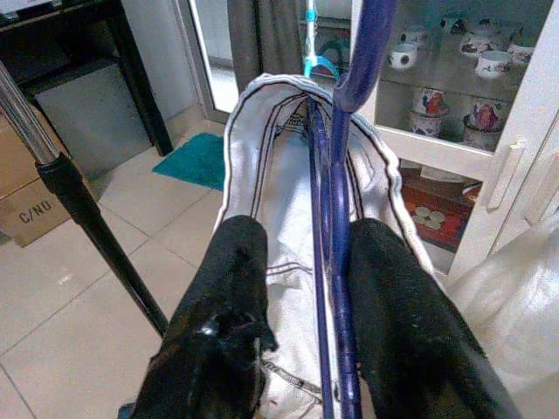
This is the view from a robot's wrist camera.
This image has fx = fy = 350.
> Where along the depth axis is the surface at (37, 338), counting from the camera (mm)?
It's 955 mm away.
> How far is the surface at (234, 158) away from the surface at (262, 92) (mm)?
It's about 39 mm.
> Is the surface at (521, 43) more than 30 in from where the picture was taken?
No
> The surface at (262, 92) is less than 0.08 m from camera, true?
No
